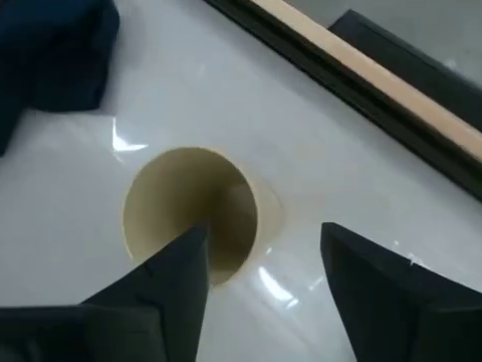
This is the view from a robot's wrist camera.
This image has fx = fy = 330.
Give the horizontal direction the dark blue cloth seen at [34, 65] has to move in to be centred in the image.
right
Pretend the robot grabs the dark blue cloth seen at [34, 65] and brings it to the beige cup. Does the gripper carry it left or right in the frame?
right
If a person carried the beige cup to the dark blue cloth seen at [34, 65], would they be moving it farther from the camera or closer to the camera?
farther
In the image, to move the dark blue cloth seen at [34, 65] to the beige cup, is the direction down or up?
down
